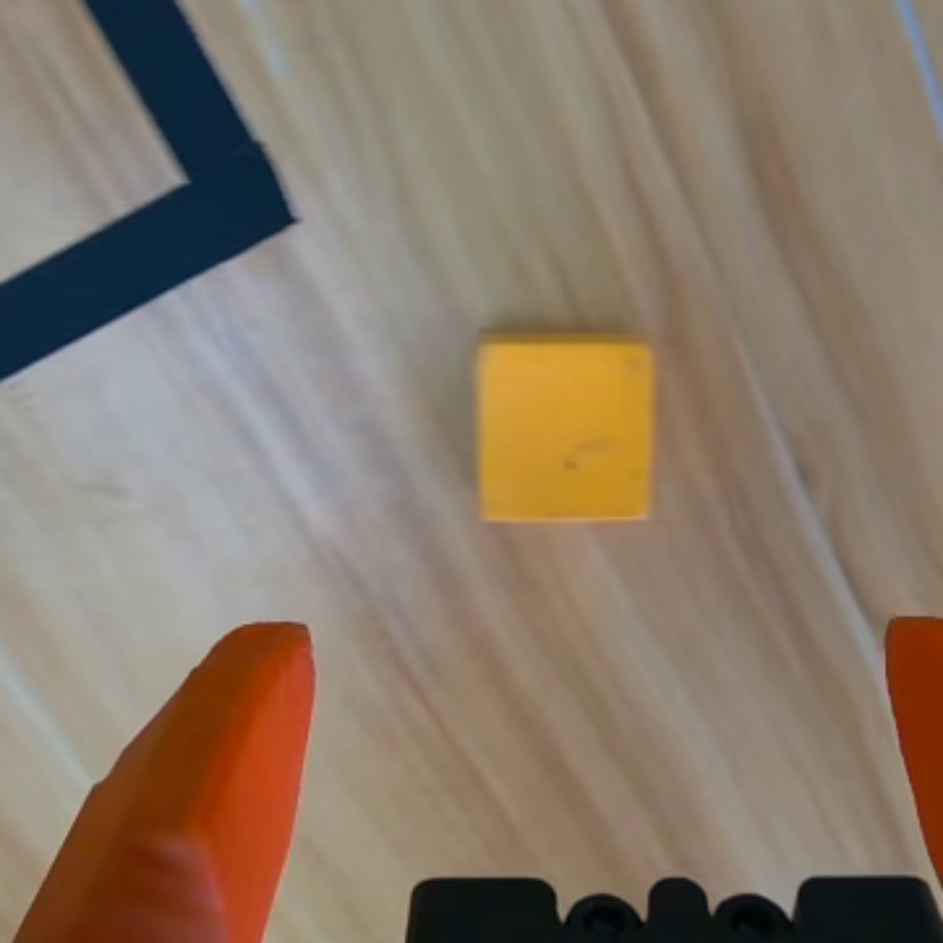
From the image, the width of the yellow cube at (x=565, y=400) is estimated at 4 cm.
